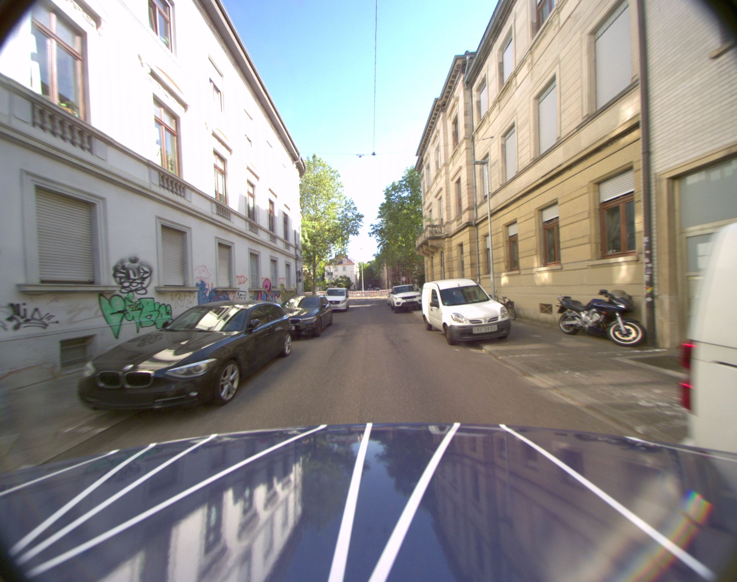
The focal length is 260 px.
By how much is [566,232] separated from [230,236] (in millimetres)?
12459

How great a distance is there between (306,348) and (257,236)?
874cm

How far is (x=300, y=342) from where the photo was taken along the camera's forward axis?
909cm

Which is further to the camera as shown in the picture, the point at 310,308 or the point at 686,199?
the point at 310,308

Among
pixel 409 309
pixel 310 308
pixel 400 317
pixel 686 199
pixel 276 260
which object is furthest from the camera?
pixel 409 309

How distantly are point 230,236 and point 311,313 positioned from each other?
5437 millimetres

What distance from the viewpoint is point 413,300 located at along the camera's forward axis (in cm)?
1660

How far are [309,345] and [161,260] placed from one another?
506cm

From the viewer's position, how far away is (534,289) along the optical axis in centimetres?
940

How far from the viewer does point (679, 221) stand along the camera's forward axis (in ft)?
15.9

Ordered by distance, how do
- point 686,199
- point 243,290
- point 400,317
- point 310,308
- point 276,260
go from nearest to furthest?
point 686,199 → point 310,308 → point 243,290 → point 400,317 → point 276,260

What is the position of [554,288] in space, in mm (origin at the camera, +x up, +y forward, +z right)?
(158, 8352, 5948)

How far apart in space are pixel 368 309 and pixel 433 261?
22.8 ft

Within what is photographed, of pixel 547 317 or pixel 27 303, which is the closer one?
pixel 27 303

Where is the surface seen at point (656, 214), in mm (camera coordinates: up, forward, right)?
(1550, 5031, 5574)

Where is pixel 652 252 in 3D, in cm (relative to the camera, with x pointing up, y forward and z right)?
(83, 514, 562)

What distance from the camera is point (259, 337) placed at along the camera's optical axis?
498cm

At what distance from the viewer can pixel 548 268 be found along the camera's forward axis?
29.5 feet

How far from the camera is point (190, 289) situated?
28.4 feet

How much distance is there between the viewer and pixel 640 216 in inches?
220

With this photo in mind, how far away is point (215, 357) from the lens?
12.2 ft

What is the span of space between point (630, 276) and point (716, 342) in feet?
20.5

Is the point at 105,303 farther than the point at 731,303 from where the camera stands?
Yes
